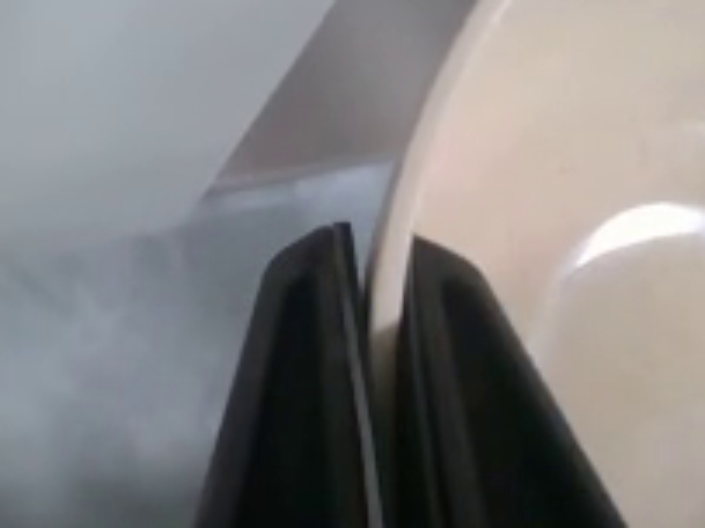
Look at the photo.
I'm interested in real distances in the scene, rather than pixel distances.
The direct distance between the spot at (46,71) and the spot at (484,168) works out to 32.8 cm.
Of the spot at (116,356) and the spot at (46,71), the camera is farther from the spot at (116,356).
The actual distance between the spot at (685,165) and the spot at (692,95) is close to 1.1 cm.
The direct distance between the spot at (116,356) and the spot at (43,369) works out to 5.1 cm.
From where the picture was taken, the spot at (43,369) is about 74.0 cm away.
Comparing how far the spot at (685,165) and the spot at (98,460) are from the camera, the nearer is the spot at (685,165).
